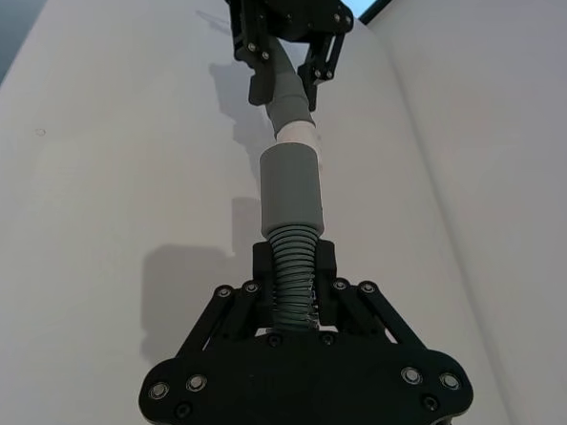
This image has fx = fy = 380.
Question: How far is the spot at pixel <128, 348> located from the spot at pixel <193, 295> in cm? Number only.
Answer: 4.7

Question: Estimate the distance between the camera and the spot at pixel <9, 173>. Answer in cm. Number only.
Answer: 18.9

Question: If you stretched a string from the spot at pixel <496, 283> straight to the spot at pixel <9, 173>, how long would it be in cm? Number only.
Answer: 54.2

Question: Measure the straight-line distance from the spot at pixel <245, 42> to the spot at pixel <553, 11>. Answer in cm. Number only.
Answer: 55.3

